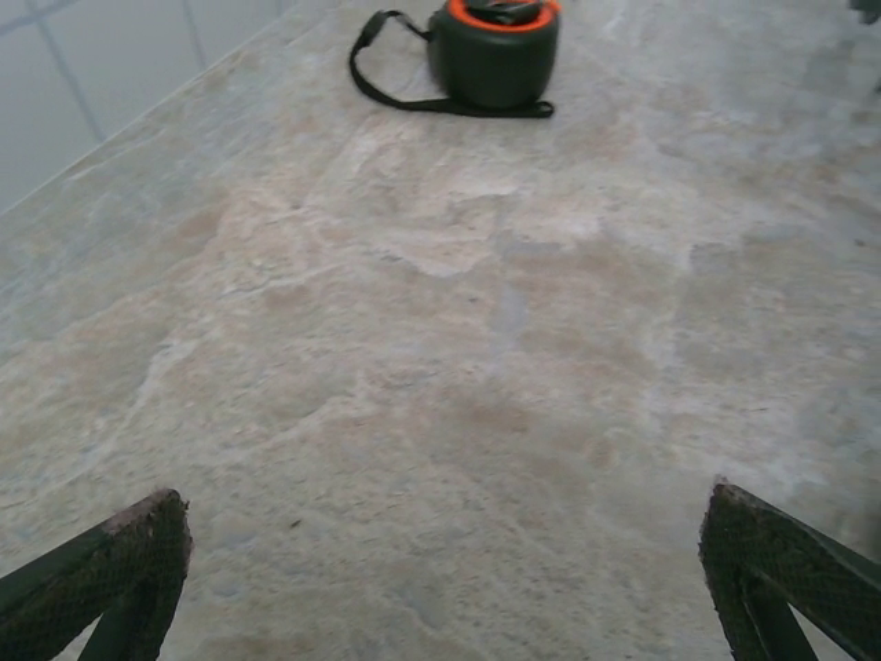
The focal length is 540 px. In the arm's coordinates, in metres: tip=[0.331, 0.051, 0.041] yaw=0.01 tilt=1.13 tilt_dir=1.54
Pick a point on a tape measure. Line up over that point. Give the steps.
Tape measure: at (496, 57)
Going straight down, the gripper lands at: (432, 574)
Error right in the picture ≈ 0.024 m
Error up in the picture ≈ 0.193 m
Picture right, in the arm's axes = (cos(yaw), sin(yaw)) = (cos(0.01), sin(0.01)) = (1.000, 0.010)
Picture up, in the arm's axes = (-sin(yaw), cos(yaw)) = (-0.010, 1.000)
Move = error right * picture right + error up * picture up = 0.024 * (1.000, 0.010) + 0.193 * (-0.010, 1.000) = (0.022, 0.193) m
Goal = tip + move = (0.331, 0.051) + (0.022, 0.193) = (0.353, 0.244) m
Length of the move = sqrt(0.022^2 + 0.193^2) = 0.194 m
Already lined up (within 0.02 m)? 0.194 >= 0.02, so no
